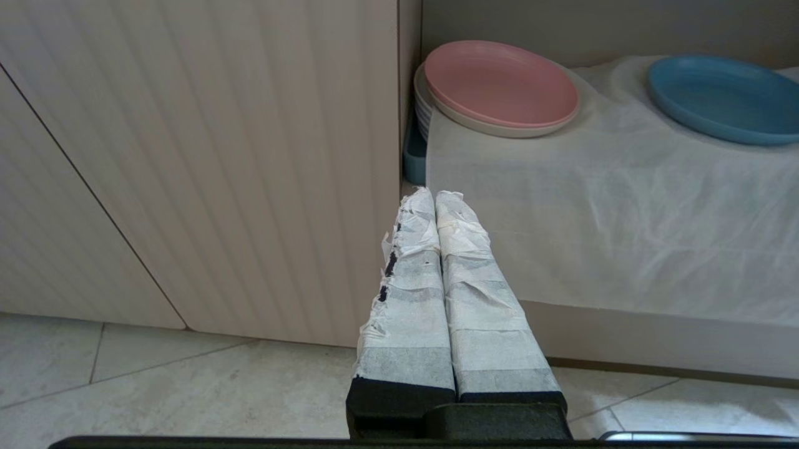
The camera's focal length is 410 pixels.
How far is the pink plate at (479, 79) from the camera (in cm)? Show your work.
Physical span: about 20.0 cm
Edges: (424, 68), (578, 101)
Apparent span = sqrt((578 - 424)^2 + (101 - 68)^2) = 157 px
Depth = focal length * physical span / apparent span = 410 * 20.0 / 157 = 52.2 cm
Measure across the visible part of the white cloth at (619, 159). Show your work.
Physical span: about 37.5 cm
Edges: (607, 308), (628, 58)
Apparent span = sqrt((628 - 607)^2 + (308 - 58)^2) = 251 px
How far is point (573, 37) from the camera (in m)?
0.70
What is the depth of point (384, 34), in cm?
35.6
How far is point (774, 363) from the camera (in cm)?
69.4
